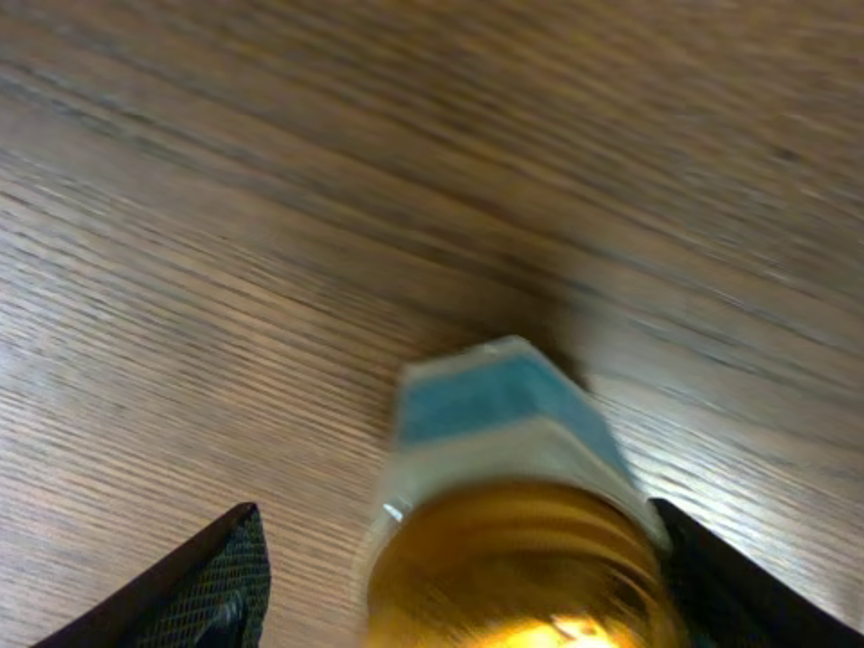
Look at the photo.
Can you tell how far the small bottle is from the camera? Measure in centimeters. 7
